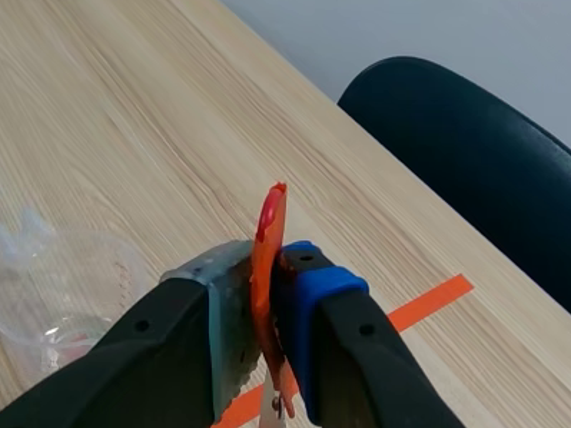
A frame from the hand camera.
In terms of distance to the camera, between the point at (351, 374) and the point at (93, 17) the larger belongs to the point at (93, 17).
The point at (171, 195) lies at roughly 54 centimetres from the camera.
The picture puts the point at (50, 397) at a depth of 7 centimetres.
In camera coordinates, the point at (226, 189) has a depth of 55 centimetres.
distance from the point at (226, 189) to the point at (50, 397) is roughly 49 centimetres
